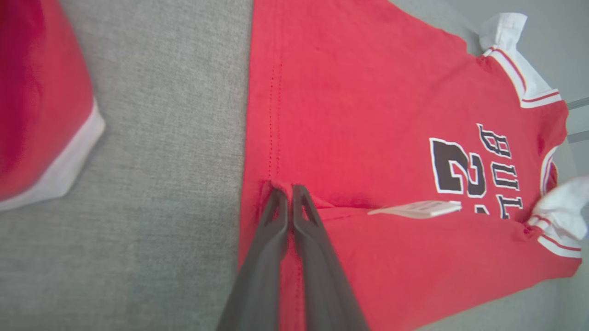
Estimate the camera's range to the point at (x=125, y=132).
approximately 9 centimeters
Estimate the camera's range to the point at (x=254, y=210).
approximately 11 centimeters
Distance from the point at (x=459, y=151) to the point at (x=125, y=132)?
approximately 22 centimeters
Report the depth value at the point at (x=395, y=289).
approximately 13 centimeters
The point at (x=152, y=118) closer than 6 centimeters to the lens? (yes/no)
no
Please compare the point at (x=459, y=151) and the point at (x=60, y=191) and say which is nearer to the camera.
the point at (x=60, y=191)
